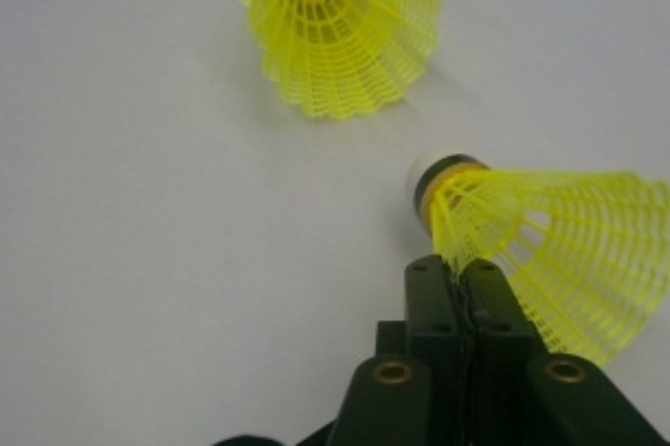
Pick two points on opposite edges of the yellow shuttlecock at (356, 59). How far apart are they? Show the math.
Real size ≈ 6.2 cm
Edge pixels: (264, 59), (425, 59)
Apparent size = 425 - 264 = 161 px
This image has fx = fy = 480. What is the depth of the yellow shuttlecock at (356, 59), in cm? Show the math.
Depth = focal length * real size / apparent size = 480 * 6.2 / 161 = 18.5 cm
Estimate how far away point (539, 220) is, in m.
0.158
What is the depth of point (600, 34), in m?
0.223
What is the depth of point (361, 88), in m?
0.189
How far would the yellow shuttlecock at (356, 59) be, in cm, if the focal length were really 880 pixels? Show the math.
Depth = focal length * real size / apparent size = 880 * 6.2 / 161 = 33.9 cm
